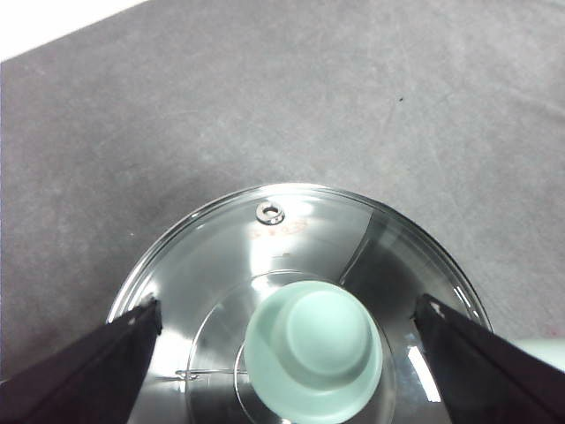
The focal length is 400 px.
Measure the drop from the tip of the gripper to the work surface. The tips are 18.8 cm up.
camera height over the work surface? The camera is at 31.0 cm.
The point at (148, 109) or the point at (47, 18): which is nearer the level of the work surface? It's the point at (148, 109).
